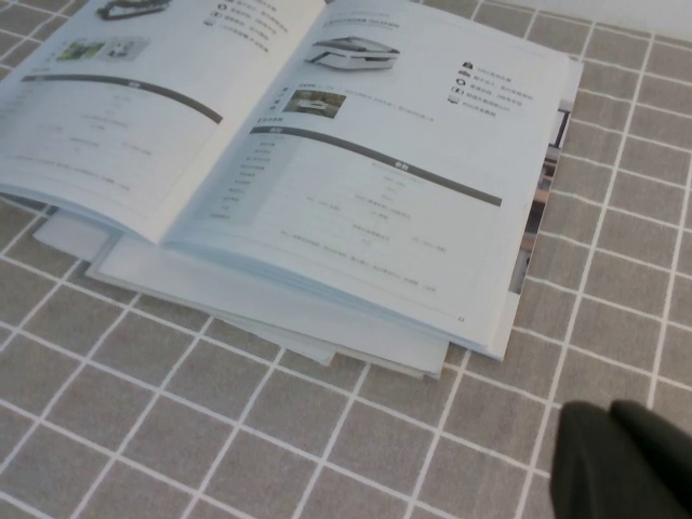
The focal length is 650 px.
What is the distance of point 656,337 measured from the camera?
37.6cm

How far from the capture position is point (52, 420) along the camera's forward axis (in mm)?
345

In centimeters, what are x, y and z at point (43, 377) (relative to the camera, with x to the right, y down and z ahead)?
(-16.2, 5.6, 35.8)

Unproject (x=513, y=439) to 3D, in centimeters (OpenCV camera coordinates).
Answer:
(8.7, 8.5, 33.9)

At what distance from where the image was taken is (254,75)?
47.4 centimetres

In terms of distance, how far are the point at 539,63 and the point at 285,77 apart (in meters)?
0.194

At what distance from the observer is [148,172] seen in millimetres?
417

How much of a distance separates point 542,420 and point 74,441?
0.242m

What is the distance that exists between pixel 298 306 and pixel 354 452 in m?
0.091

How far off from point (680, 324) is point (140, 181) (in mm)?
335

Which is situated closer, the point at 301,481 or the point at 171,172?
the point at 301,481

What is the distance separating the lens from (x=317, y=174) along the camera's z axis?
16.63 inches

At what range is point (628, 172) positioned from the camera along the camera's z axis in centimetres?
44.9

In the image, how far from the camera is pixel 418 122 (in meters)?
0.456

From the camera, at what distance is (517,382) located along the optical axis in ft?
1.175

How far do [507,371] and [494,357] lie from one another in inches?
0.40

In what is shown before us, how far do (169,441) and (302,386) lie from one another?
7.3cm

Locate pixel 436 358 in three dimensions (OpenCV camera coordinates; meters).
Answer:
(0.051, 0.046, 0.360)

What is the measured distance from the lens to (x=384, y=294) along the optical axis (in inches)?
14.71
